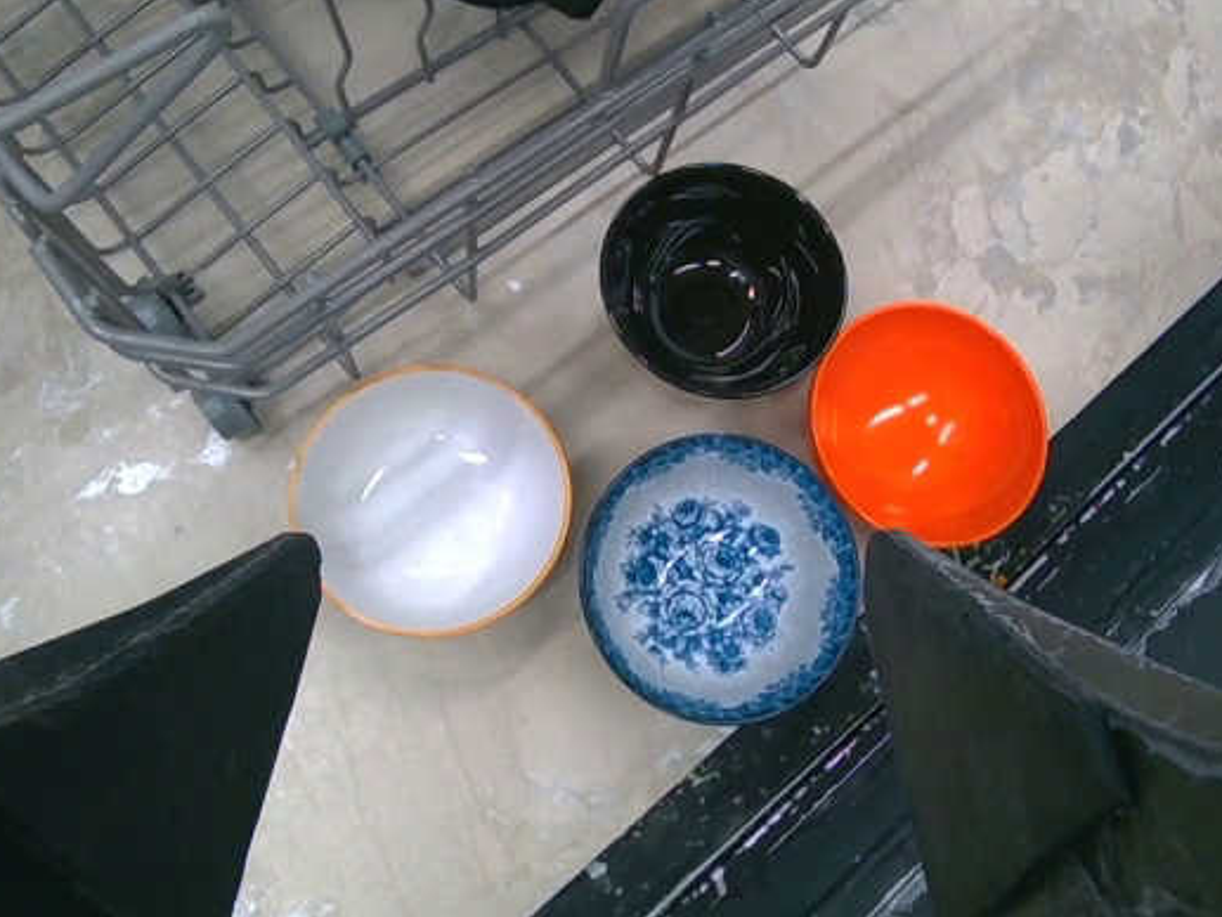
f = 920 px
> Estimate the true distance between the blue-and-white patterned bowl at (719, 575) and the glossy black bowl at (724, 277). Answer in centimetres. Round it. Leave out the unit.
14
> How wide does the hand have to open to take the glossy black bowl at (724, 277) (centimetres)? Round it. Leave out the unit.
11
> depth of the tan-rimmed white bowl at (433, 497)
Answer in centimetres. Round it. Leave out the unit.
41
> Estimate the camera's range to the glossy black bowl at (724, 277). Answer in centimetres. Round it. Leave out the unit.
45
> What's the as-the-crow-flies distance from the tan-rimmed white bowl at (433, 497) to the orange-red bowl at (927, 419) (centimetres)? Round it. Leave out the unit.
24
